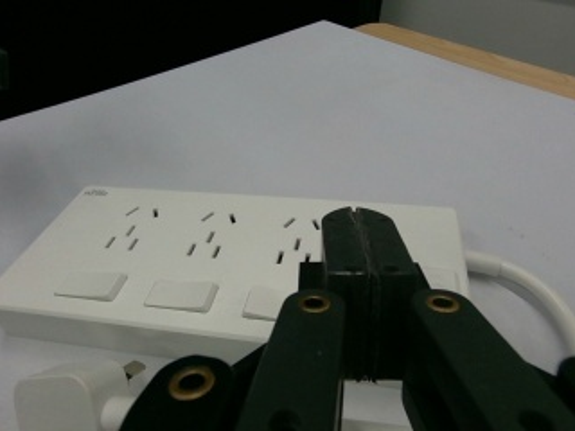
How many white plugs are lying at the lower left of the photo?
Just one
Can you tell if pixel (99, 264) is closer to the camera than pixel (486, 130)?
yes
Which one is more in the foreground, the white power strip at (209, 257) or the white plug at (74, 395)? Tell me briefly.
The white plug is the nearer one.
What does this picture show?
A black robot gripper is held over a white power strip on a pale tabletop, with a white plug in front of it.
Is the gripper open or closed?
The gripper is closed.
